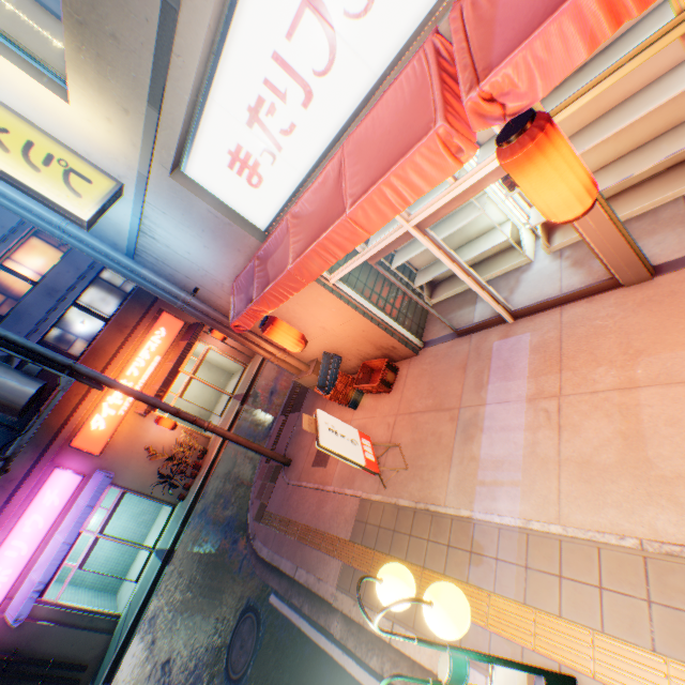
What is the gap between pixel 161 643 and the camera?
33.4 feet

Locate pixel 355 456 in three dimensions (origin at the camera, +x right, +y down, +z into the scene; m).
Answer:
(0.21, 1.79, 5.37)

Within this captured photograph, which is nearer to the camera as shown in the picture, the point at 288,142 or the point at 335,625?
the point at 288,142

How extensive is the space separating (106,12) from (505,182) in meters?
5.12

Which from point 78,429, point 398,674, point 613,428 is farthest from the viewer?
point 78,429

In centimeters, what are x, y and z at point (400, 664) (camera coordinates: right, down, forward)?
(74, 409, 435)

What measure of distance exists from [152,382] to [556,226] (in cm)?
1738

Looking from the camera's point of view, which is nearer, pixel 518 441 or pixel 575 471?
pixel 575 471

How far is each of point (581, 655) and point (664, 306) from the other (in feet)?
11.9

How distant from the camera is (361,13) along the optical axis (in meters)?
3.02

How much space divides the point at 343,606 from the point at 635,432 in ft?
15.4

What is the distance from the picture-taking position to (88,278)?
15.9m

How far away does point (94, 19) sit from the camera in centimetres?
354

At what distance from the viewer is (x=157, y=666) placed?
31.5ft

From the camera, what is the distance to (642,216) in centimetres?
472

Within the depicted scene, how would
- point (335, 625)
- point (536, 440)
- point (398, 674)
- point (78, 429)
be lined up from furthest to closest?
point (78, 429) → point (335, 625) → point (536, 440) → point (398, 674)

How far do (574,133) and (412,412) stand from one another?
4859 mm

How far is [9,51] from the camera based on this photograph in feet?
14.1

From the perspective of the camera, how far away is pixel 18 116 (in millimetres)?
4934

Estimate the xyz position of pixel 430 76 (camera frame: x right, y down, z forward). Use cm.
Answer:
(68, -205, 264)

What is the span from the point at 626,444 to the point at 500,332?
251cm

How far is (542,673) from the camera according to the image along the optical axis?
107 inches
